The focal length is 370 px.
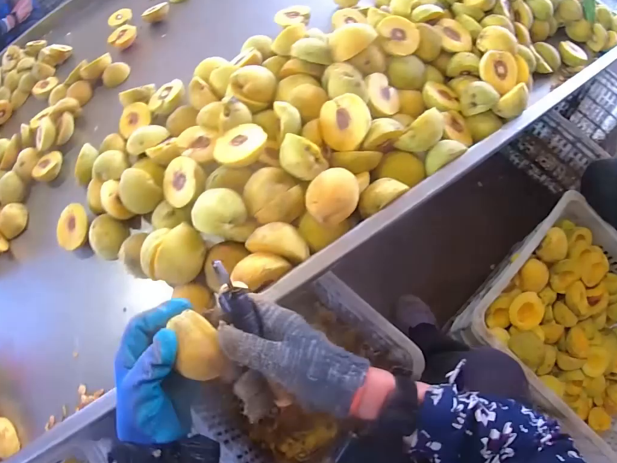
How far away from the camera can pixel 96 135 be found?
23.15 inches

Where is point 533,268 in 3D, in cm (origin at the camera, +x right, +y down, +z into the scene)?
(39.9, 6.9, 57.2)

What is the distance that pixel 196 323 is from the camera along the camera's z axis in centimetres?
28.0

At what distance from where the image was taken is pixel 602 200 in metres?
0.57

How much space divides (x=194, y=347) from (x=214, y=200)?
0.18 meters

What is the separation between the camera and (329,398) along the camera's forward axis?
27.3cm

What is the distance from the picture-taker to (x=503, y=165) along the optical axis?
3.018ft

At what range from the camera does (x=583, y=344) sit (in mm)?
529

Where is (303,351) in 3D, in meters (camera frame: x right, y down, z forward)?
(-0.005, 0.094, 0.280)

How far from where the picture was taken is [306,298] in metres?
0.81

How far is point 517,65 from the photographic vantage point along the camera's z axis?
0.46 metres

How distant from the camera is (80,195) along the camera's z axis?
52.3cm

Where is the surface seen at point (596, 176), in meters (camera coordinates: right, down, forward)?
(0.555, -0.105, 0.553)
